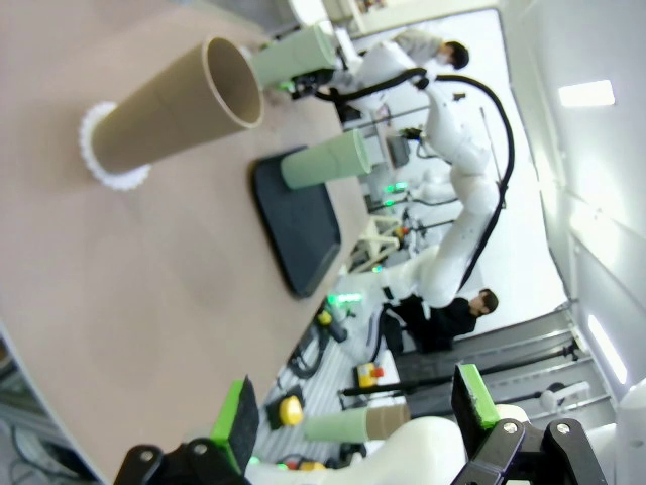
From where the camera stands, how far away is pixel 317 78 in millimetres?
720

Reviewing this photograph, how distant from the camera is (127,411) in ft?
0.92

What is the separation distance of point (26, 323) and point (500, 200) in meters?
0.89

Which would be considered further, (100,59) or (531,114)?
(531,114)

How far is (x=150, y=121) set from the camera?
267mm

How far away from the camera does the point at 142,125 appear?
27.2 cm

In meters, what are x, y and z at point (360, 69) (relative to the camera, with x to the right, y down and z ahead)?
(0.085, -0.405, 0.764)

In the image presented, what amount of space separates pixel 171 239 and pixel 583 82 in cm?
346.9

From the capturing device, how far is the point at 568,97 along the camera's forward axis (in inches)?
102.87

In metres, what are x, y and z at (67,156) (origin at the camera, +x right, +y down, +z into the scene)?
(-0.235, -0.084, 0.272)

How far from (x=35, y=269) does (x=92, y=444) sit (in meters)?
0.15

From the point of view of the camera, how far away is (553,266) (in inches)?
148.70

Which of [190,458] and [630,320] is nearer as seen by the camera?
[190,458]

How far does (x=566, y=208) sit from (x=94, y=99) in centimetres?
453.7

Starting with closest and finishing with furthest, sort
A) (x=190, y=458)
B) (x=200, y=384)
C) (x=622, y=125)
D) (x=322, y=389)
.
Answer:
(x=190, y=458) < (x=200, y=384) < (x=322, y=389) < (x=622, y=125)

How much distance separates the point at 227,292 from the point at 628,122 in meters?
3.04

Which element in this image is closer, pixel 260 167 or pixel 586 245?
pixel 260 167

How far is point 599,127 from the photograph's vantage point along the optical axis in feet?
8.00

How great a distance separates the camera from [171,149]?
0.30 m

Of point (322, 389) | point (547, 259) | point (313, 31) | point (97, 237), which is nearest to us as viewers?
point (97, 237)

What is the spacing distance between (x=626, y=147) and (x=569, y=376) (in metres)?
2.50

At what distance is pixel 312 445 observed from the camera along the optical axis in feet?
2.84

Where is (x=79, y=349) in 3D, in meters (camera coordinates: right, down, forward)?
(-0.205, 0.085, 0.253)
